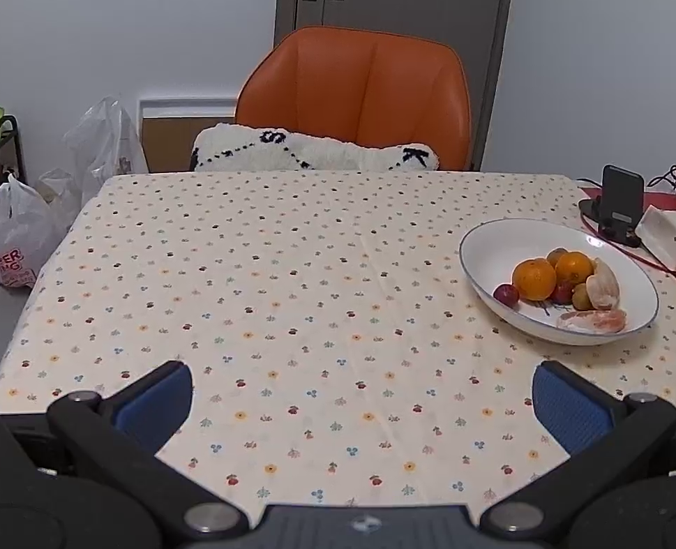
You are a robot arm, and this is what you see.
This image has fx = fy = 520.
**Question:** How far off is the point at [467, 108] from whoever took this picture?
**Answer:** 90.7 cm.

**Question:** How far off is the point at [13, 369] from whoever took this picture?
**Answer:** 34.9 cm.

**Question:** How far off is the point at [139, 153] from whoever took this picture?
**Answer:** 170.2 cm.

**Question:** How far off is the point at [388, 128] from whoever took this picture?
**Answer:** 100.3 cm.

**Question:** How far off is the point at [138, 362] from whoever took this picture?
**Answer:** 37.8 cm.

